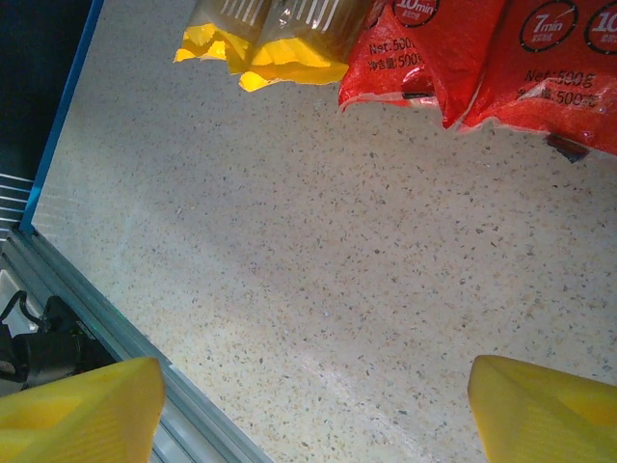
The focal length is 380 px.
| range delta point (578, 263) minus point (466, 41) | 4.2 cm |
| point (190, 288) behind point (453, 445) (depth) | 14.5 cm |
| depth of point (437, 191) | 25.9 cm |
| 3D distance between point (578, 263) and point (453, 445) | 13.2 cm |
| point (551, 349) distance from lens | 21.2 cm |
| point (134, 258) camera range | 43.4 cm |
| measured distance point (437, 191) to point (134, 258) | 34.4 cm |
